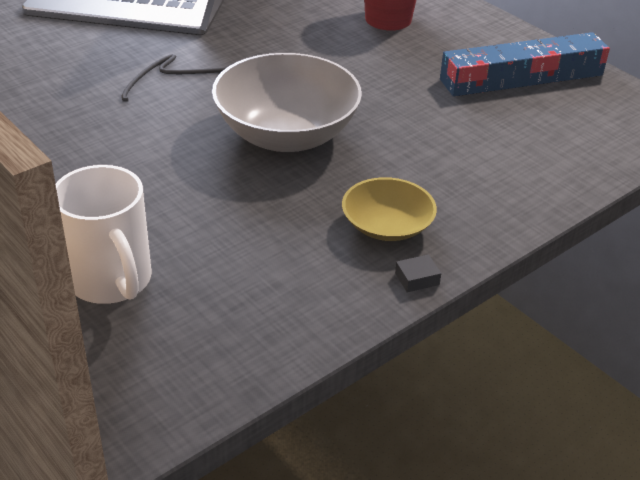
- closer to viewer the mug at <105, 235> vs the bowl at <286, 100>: the mug
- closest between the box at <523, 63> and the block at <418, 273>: the block
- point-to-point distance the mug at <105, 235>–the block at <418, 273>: 27 centimeters
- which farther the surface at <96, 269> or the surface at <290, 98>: the surface at <290, 98>
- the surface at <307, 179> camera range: 97 centimeters
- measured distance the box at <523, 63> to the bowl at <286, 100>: 27 centimeters
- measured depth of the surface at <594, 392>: 174 centimeters
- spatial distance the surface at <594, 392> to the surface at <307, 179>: 98 centimeters
